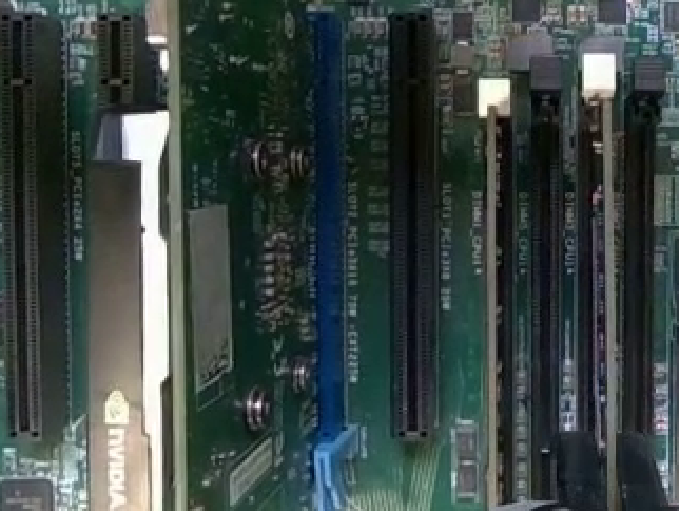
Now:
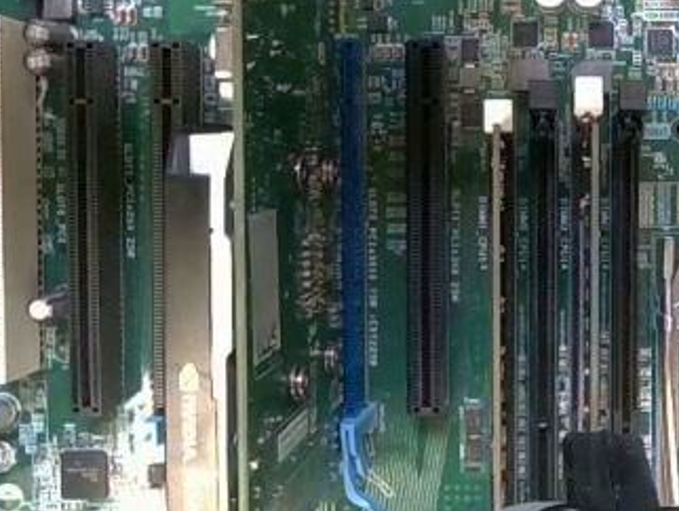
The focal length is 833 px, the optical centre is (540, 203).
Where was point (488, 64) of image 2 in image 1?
[483, 41]
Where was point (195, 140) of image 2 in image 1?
[127, 121]
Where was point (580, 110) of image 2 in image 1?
[589, 92]
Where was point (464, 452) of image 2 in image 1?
[456, 481]
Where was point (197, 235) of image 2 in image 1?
[126, 232]
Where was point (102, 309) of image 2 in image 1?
[44, 319]
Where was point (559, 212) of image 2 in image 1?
[565, 208]
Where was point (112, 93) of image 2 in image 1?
[57, 74]
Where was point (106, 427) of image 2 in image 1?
[50, 453]
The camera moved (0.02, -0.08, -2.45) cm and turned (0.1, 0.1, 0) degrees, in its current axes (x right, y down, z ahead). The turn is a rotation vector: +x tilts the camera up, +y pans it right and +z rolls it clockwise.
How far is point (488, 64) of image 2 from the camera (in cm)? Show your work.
In image 1: (483, 41)
Lens distortion: small
Corrected for the turn = (483, 41) rotated by (-0.1, -0.1, 0) degrees = (482, 42)
Parallax in y = 42 - 64 = -22 px
Pixels from centre = 42 - 203 = -161 px
Depth = (focal length × move down - pixels from centre × move ahead) / parallax = (833 × (-0.08) - (-161) × (-2.45)) / (-22) = (-66.64 - 394.45) / (-22) = -461.09 / (-22) = 21.0 cm
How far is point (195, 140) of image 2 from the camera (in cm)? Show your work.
In image 1: (127, 121)
Lens distortion: small
Corrected for the turn = (127, 121) rotated by (-0.1, -0.1, 0) degrees = (125, 122)
Parallax in x = 125 - 195 = -70 px
Pixels from centre = 125 - 540 = -415 px
Depth = (focal length × move right - pixels from centre × move ahead) / parallax = (833 × 0.02 - (-415) × (-2.45)) / (-70) = (16.66 - 1016.75) / (-70) = -1000.09 / (-70) = 14.3 cm
